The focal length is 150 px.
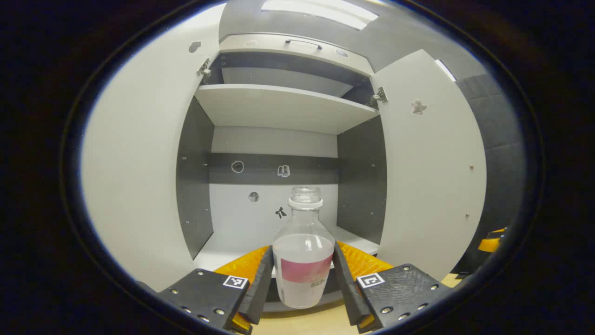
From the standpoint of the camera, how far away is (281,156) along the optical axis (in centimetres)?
52.2

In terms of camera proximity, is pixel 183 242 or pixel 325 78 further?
pixel 325 78

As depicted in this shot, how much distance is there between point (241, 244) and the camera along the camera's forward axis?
37.7cm

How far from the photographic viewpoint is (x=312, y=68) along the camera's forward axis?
34.2 cm

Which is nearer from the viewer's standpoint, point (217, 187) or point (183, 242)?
point (183, 242)

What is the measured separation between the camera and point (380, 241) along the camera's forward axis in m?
0.32

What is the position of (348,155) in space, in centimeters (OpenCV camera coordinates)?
(18.8, -6.0, 51.6)

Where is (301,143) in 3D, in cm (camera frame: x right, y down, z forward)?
(1.9, -11.4, 55.1)

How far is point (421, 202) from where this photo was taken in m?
0.22

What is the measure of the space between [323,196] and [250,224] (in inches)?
11.58

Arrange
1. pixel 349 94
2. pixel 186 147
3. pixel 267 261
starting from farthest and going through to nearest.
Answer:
pixel 349 94 → pixel 186 147 → pixel 267 261

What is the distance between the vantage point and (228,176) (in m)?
0.46

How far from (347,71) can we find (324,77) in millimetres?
82

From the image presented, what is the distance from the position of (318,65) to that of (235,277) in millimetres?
510

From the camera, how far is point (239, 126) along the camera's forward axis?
0.48m

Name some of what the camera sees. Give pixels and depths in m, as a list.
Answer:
- bottle [303, 260]: 0.103 m
- open cabinet [274, 107]: 0.355 m

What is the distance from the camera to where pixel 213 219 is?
16.79 inches

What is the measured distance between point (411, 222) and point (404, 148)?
0.631ft
